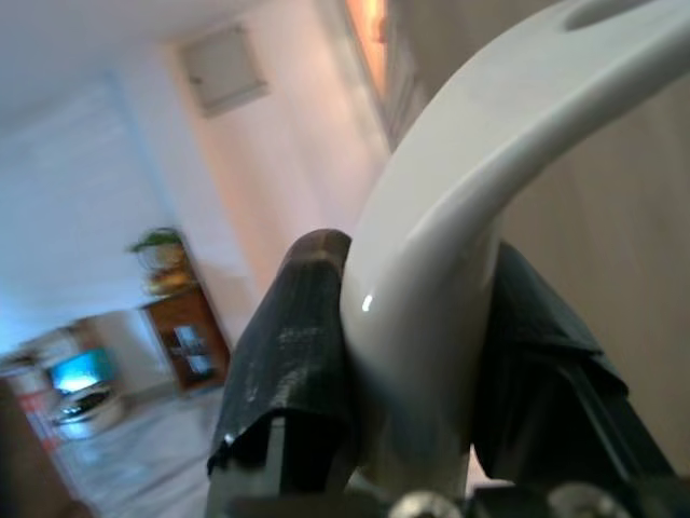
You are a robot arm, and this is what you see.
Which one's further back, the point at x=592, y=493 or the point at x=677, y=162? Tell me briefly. The point at x=677, y=162 is more distant.
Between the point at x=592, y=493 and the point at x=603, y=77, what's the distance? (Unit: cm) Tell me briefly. About 5.5 cm apart.
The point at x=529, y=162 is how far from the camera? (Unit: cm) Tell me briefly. The point at x=529, y=162 sits about 6.2 cm away.
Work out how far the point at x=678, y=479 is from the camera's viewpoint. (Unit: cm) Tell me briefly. Close to 6.1 cm.
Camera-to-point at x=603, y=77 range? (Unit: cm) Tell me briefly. About 5.6 cm from the camera.
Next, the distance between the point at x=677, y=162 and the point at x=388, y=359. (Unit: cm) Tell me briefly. The distance is about 98.1 cm.
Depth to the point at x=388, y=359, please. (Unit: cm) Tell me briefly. About 5.8 cm.
